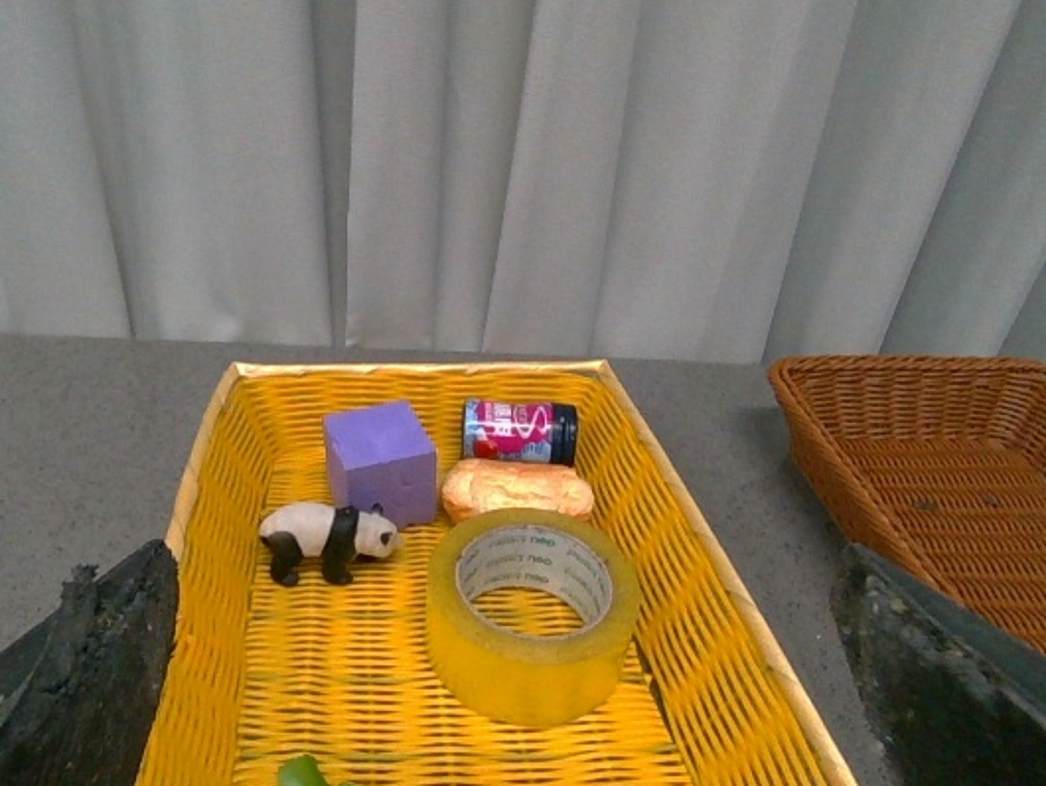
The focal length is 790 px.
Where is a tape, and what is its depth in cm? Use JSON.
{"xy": [516, 678], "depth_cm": 37.2}
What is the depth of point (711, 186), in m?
0.64
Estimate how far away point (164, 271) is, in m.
0.70
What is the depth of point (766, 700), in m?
0.35
